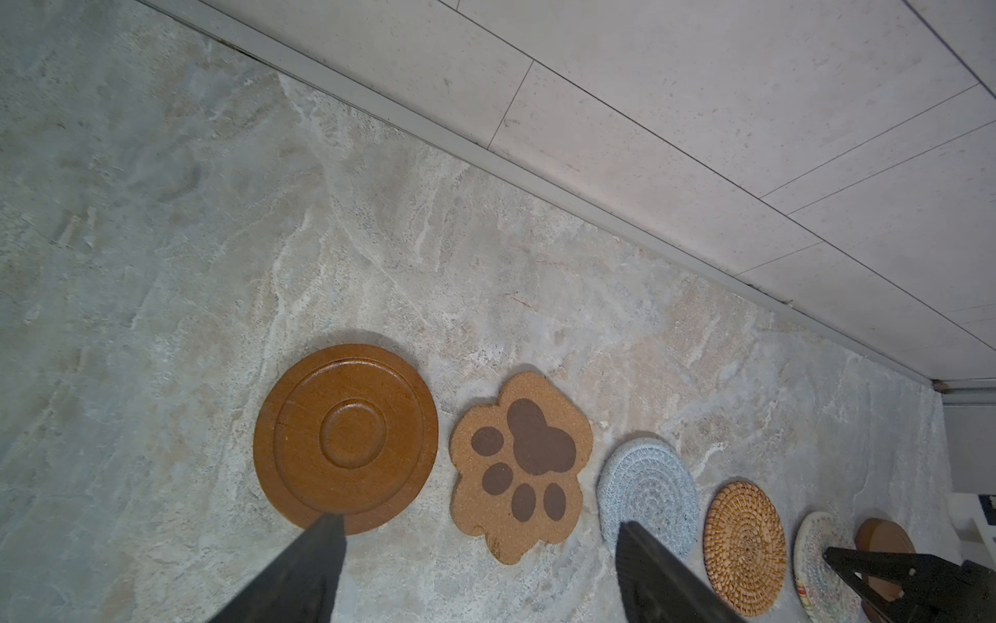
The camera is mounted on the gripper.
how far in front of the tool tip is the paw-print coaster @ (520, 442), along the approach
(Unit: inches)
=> 5.4 inches
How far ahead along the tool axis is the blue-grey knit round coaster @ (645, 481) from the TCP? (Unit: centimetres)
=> 14.8 centimetres
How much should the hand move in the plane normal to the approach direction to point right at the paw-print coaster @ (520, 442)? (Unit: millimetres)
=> right: 27 millimetres; down: 106 millimetres
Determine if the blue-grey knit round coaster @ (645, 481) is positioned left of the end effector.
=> no
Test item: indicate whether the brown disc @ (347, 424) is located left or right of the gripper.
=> left
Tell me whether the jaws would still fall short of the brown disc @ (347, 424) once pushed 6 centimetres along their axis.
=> yes
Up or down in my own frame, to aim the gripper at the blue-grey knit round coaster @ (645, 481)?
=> down
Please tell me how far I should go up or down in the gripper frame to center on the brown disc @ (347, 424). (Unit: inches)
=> down: 2.6 inches
